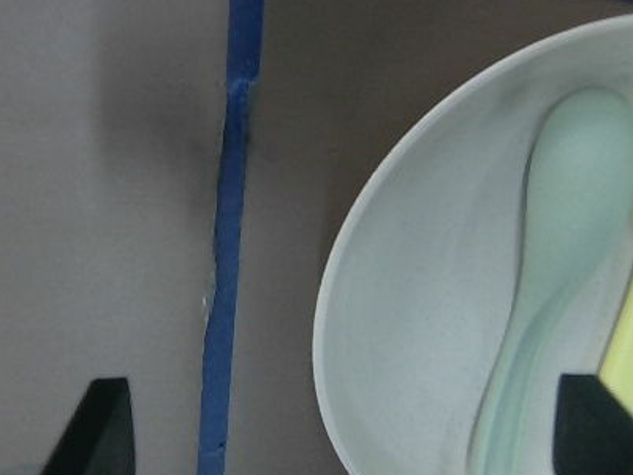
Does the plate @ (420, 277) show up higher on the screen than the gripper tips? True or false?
True.
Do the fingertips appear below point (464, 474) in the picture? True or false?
False.
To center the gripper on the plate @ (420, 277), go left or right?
Right.
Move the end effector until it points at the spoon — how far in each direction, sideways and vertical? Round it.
Right: 8 centimetres / up: 4 centimetres.
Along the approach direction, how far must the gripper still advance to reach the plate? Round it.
9 centimetres.
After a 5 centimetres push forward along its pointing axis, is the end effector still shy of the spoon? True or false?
True.
